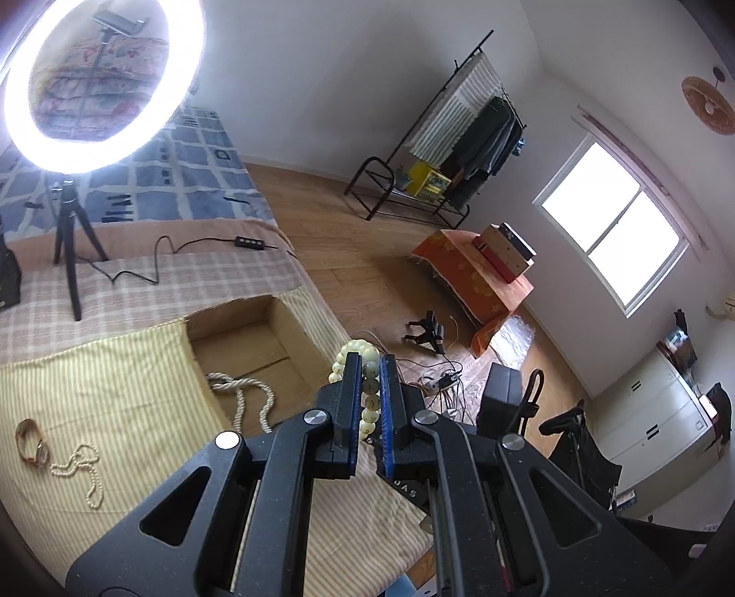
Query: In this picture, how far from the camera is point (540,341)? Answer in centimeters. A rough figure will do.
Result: 243 centimeters from the camera.
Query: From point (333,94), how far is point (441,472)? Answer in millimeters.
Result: Around 1939 millimeters.
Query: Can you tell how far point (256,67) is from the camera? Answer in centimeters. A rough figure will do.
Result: 107 centimeters or so.
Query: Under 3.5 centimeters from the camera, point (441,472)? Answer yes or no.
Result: no
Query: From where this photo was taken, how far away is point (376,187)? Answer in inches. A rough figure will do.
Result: The depth is 93 inches.
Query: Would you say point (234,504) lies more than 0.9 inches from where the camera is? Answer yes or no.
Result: yes
